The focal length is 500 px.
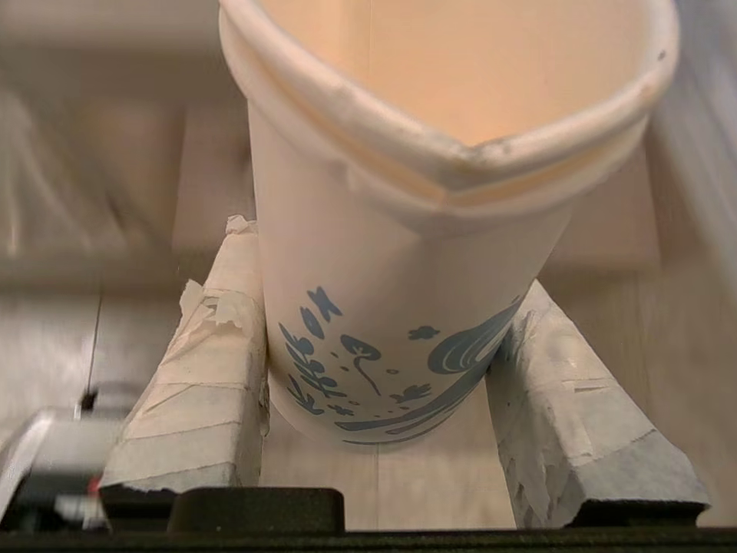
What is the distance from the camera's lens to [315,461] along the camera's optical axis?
1.094 meters

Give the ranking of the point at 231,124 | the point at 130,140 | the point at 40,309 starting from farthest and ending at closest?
the point at 40,309 → the point at 231,124 → the point at 130,140

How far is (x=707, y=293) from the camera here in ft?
4.320

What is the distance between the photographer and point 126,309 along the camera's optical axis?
3.678 feet

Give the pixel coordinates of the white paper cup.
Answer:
(402, 254)

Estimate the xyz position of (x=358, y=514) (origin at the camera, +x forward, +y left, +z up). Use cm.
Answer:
(110.2, 2.5, -52.7)

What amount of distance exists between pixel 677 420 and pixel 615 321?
0.272 m

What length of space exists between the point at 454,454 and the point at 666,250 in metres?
0.612

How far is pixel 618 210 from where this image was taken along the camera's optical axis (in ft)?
2.865

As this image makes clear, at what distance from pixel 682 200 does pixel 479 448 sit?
2.155 ft

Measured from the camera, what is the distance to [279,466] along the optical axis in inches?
42.81

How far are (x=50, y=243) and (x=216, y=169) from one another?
0.940 ft

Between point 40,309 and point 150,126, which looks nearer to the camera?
point 150,126

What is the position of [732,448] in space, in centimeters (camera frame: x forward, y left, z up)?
(126.1, -86.9, -41.2)

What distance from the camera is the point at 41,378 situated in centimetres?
106.5

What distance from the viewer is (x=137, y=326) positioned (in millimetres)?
1118

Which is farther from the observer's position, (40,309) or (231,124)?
(40,309)

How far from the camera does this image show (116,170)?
54.1 cm
